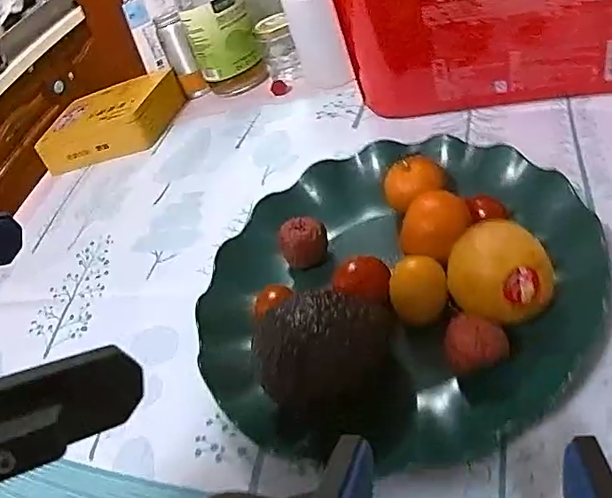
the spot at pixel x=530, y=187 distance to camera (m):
0.32
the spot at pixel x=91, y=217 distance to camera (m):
0.53
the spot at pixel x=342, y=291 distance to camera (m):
0.27
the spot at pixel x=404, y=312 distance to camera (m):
0.28
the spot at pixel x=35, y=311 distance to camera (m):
0.46
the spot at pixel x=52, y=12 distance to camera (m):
1.53
